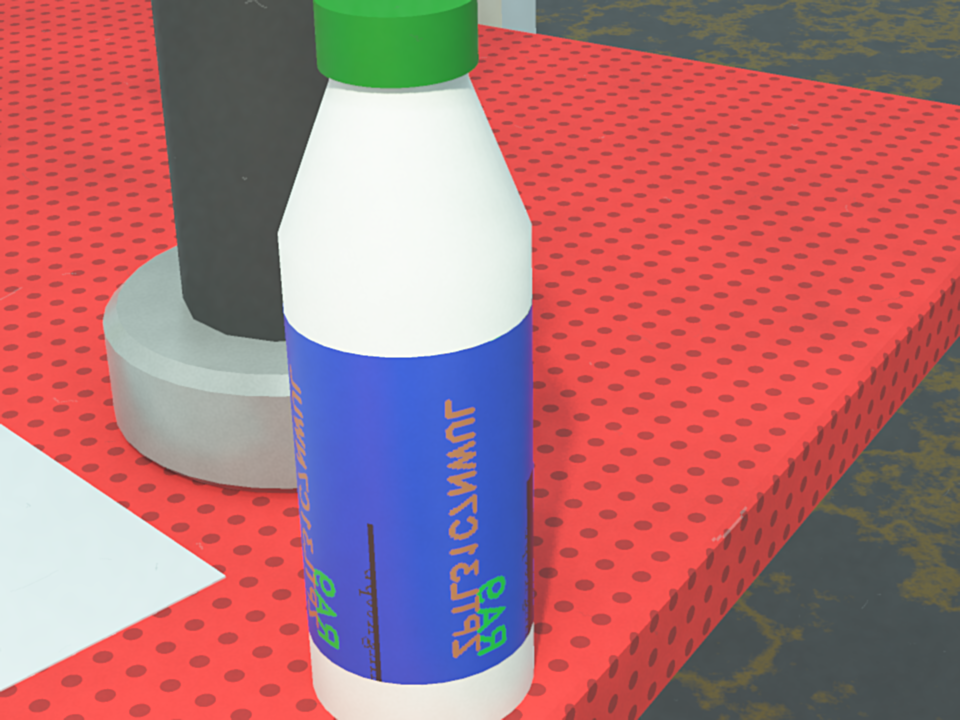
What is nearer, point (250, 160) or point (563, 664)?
point (563, 664)

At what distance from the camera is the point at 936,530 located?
6.395 feet

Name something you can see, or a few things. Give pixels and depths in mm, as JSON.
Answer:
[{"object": "bottle", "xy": [410, 374], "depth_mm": 332}]

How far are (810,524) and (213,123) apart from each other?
160.5 centimetres

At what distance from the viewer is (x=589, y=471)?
46.8 cm

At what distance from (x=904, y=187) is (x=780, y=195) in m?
0.04

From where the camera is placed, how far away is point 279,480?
0.46 meters

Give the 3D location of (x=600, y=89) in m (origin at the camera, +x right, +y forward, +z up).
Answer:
(0.050, 0.735, 0.112)

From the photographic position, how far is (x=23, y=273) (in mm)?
585

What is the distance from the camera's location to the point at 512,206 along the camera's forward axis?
13.22 inches

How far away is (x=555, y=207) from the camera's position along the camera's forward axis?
0.63 m

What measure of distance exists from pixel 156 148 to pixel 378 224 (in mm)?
381

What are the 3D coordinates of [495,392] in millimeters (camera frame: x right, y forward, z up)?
(3, 342, -6)

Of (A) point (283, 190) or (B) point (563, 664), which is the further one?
(A) point (283, 190)

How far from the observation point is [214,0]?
42.1 centimetres

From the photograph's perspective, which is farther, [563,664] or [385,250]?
[563,664]

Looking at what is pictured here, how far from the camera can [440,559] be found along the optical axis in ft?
1.16

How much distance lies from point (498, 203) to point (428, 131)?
20 millimetres
